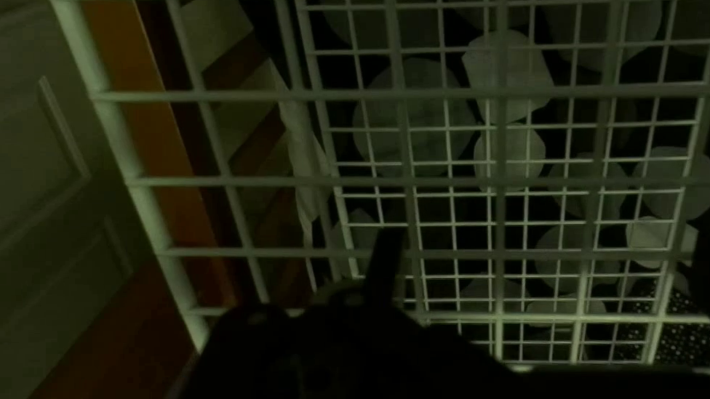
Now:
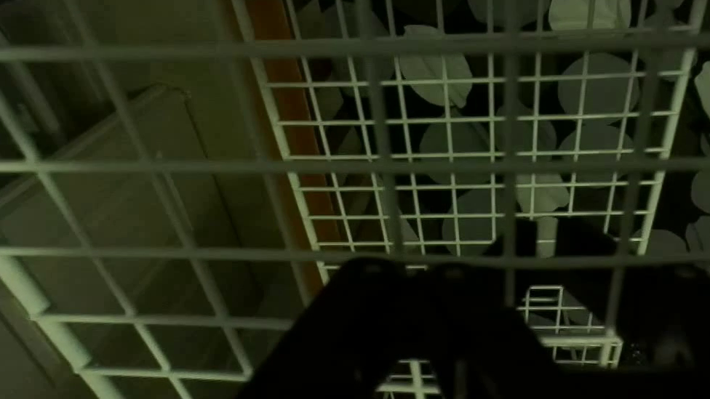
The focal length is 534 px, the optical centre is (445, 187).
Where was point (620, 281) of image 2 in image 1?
on the gripper
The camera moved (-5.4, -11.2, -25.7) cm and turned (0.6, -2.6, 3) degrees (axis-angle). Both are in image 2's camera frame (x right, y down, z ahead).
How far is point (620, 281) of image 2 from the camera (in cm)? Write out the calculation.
Match in image 1: it moves with the camera, so can't triangulate
Estimated depth ≈ 14.8 cm
